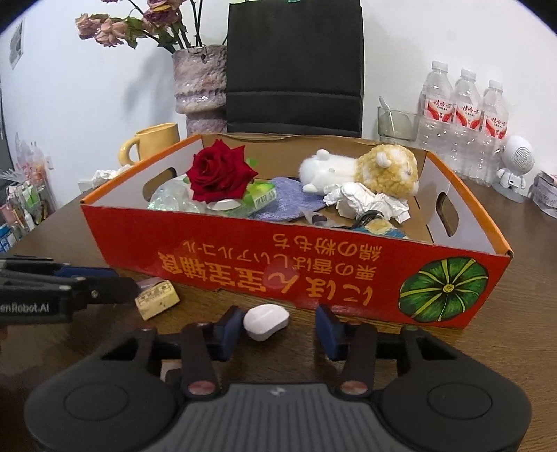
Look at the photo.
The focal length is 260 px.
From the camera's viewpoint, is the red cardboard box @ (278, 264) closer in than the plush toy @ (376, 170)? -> Yep.
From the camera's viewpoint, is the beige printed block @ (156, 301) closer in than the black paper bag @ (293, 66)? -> Yep.
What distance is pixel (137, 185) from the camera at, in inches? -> Estimated at 9.6 inches.
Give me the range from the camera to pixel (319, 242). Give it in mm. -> Depth: 135 millimetres.
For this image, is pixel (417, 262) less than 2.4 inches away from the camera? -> Nope.
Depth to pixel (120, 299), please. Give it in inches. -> 6.0 inches or so.
